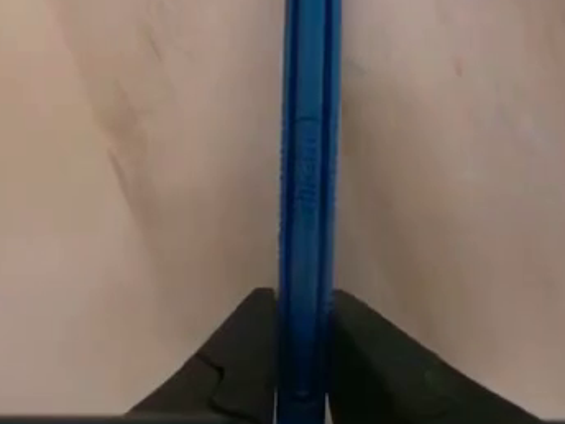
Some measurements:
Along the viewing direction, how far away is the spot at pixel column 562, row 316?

approximately 10.1 cm

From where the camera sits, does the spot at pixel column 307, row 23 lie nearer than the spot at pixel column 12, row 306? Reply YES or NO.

YES

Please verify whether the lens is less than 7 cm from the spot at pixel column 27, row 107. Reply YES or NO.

NO

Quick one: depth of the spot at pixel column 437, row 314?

approximately 10.3 cm

